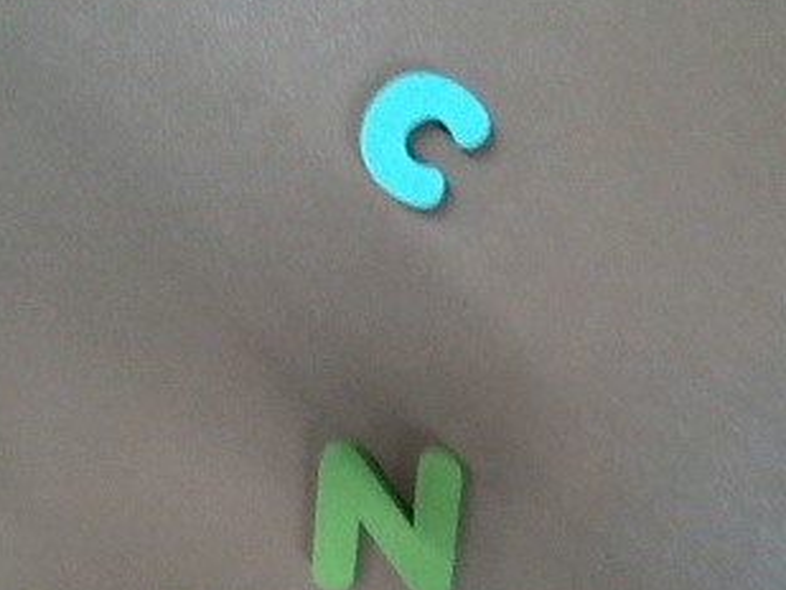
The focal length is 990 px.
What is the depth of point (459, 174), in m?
0.198
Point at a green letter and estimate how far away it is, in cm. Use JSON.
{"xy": [415, 537], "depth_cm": 20.4}
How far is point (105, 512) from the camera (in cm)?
21.6
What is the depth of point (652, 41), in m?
0.191
